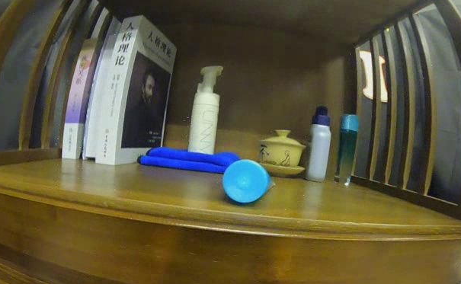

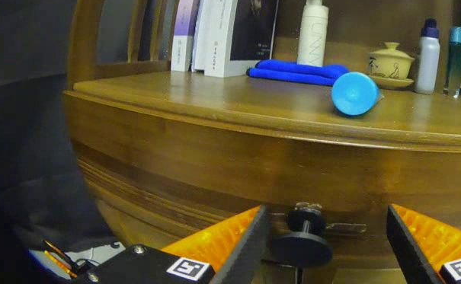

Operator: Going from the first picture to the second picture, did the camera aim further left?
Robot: yes
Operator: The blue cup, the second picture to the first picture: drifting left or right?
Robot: left
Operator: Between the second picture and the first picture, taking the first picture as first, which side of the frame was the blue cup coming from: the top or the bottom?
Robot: the bottom
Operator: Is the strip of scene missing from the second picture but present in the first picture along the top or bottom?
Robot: top
